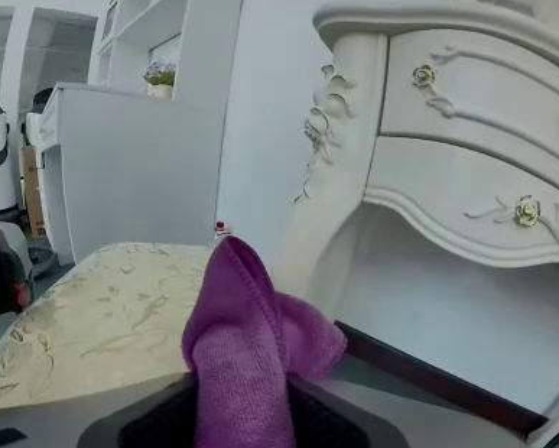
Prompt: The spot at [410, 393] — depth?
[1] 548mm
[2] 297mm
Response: 1

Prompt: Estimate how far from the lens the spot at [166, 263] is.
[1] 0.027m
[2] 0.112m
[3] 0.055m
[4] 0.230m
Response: 4

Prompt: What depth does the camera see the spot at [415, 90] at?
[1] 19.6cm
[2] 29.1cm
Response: 1

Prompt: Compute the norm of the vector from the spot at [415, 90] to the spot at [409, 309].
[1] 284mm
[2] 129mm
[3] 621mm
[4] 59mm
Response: 3

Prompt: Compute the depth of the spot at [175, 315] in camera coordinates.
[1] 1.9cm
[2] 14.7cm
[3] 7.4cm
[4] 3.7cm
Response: 2

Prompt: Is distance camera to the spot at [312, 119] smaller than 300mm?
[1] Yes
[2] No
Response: 1

